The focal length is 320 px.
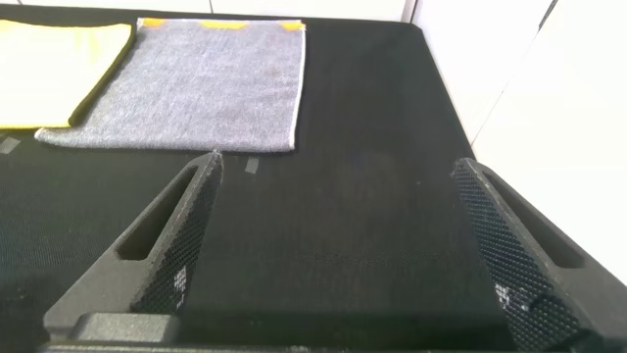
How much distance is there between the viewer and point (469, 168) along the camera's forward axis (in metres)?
0.12

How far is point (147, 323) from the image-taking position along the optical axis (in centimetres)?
6.3

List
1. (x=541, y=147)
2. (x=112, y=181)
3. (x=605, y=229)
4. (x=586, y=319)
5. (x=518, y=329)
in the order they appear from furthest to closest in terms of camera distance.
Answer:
(x=112, y=181) → (x=541, y=147) → (x=605, y=229) → (x=518, y=329) → (x=586, y=319)

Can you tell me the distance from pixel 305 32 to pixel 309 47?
0.04 meters

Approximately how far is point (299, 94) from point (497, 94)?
264 millimetres

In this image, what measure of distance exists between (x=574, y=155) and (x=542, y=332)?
26.9 centimetres

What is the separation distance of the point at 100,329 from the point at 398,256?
29.6cm

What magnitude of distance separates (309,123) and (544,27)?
278mm

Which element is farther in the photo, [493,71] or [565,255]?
[493,71]

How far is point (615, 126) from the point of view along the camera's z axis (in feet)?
0.79

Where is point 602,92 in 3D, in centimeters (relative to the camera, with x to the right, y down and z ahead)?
(23.1, -6.9, 24.9)

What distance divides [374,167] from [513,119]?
0.16m

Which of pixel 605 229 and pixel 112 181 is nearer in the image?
pixel 605 229

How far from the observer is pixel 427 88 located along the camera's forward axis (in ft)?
1.68

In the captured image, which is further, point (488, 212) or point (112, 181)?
point (112, 181)

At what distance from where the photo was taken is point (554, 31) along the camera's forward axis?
29.9 centimetres

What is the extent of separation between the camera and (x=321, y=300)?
0.961 ft

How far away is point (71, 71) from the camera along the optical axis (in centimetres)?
49.5

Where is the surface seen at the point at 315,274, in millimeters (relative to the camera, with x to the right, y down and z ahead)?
(5, 91, 309)

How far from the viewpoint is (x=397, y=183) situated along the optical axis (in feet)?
1.26

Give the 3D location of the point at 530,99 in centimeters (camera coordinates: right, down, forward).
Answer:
(22.9, -8.4, 32.9)

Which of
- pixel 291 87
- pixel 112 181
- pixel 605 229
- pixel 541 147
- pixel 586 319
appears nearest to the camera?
pixel 586 319

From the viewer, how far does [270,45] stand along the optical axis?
57.2 centimetres
